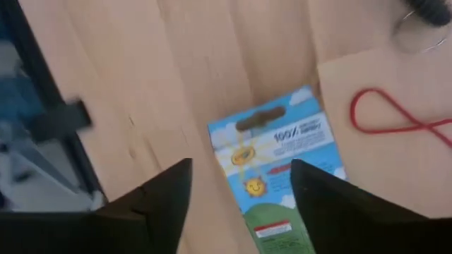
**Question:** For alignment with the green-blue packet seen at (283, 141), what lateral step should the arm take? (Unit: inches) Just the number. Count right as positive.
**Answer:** 1.0

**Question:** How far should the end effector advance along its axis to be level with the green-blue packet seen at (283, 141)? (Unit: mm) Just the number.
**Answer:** 32

